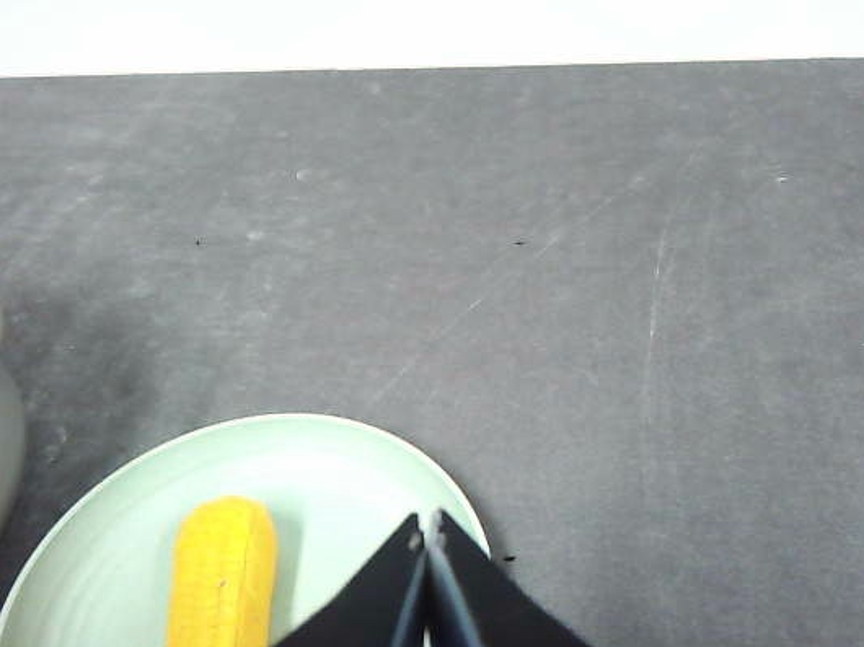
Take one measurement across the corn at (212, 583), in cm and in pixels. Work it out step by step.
Real size ≈ 3.9 cm
Endpoints: (174, 579), (273, 591)
Size in pixels = sqrt((273 - 174)^2 + (591 - 579)^2) = 100 px
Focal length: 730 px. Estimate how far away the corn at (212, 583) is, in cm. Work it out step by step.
Distance = focal length * real size / size in pixels = 730 * 3.9 / 100 = 28.5 cm
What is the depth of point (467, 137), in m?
0.618
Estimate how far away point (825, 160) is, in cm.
55.6
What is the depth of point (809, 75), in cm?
66.2
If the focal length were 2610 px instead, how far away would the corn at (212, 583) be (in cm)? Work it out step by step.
Distance = focal length * real size / size in pixels = 2610 * 3.9 / 100 = 101.8 cm
